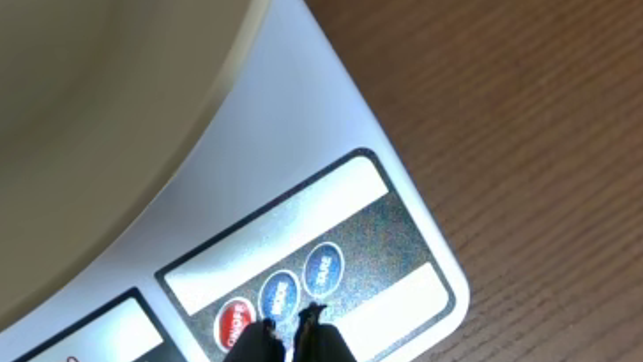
What is the depth value of the spot at pixel (x=543, y=279) in millimetres? A rough figure will do. Return JSON.
=> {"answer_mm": 189}
I want to know how far the spot at pixel (x=617, y=37) is from the spot at pixel (x=159, y=242). Measure in millimetres. A rough figure will do. Return JSON.
=> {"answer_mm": 160}
Let me check the distance from the spot at pixel (x=361, y=205) to the spot at pixel (x=310, y=166). Measure in millimetres. A rough figure will do. Return JSON.
=> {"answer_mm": 18}
What's the distance between the spot at pixel (x=387, y=306) and the spot at pixel (x=16, y=11) in millimetres? A rough figure will do. Return JSON.
=> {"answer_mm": 124}
Range to the spot at pixel (x=16, y=11) in millimetres? A rough figure will do. Return JSON.
=> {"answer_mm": 133}
In this picture, how far from the camera is the spot at pixel (x=617, y=37) in millimetres? A rough figure will do. Return JSON.
=> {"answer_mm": 192}
depth of the spot at pixel (x=310, y=166)
Measure in millimetres. A rough figure will do. Return JSON.
=> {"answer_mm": 157}
How far away from the viewer does the spot at pixel (x=159, y=242) sit in millimetres? A rough figure will do. Return JSON.
=> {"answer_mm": 151}
